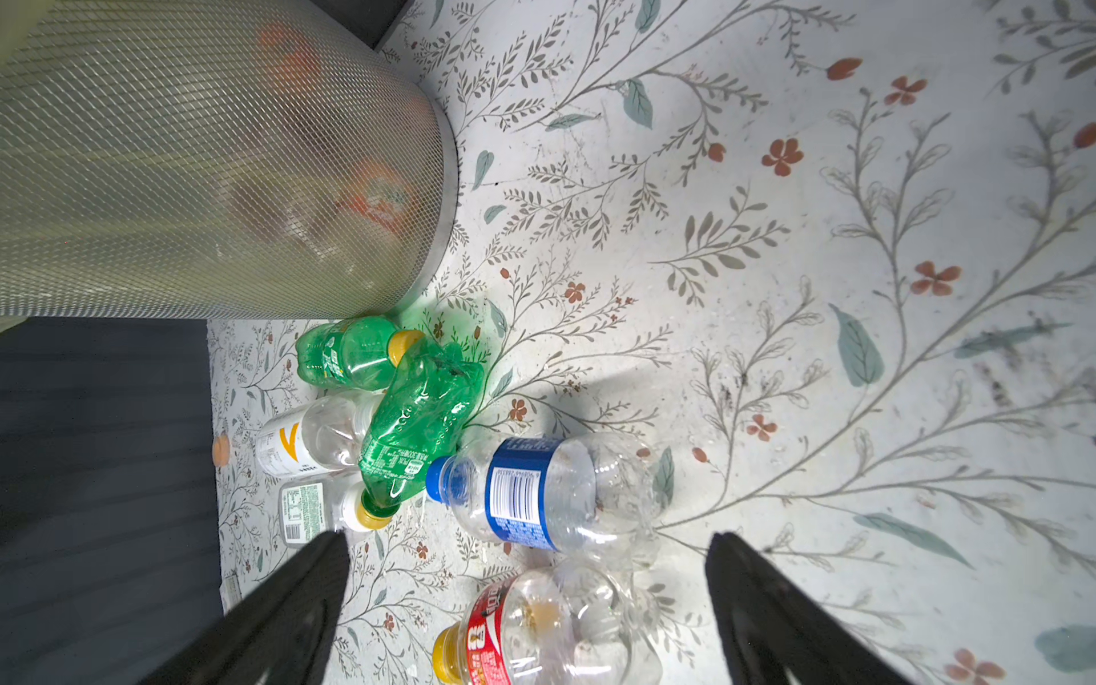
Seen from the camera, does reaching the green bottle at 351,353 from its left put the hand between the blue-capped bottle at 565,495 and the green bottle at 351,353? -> no
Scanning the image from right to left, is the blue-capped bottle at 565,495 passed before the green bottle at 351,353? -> yes
